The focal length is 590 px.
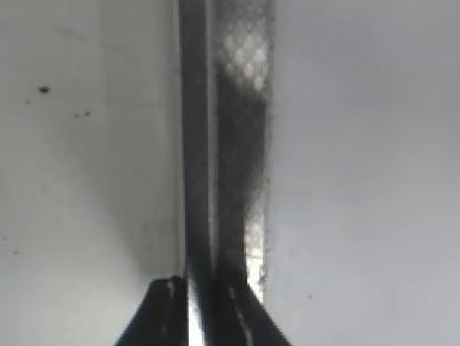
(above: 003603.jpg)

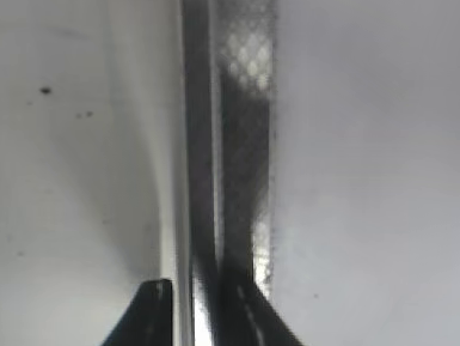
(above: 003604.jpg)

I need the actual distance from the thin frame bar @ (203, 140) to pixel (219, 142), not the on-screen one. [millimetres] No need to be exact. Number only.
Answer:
3
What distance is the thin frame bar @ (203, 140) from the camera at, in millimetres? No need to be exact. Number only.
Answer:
113
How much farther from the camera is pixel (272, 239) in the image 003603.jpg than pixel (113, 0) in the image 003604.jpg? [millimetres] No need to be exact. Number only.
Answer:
25
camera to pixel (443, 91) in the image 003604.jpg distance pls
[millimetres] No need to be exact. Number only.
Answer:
117
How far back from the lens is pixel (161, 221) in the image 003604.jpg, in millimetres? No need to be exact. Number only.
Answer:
122
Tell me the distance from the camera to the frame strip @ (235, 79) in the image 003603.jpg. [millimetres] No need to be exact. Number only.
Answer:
114
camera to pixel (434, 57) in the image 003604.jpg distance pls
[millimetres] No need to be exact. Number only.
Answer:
114
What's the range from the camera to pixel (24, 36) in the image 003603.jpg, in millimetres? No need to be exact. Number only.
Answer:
105
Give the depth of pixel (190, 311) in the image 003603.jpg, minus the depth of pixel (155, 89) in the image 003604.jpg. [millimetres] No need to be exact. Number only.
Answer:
22
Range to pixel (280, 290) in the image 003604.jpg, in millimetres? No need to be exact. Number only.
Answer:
129
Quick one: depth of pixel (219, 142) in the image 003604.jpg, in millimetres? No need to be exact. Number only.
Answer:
113
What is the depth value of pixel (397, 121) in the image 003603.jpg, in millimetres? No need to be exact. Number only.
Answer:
123
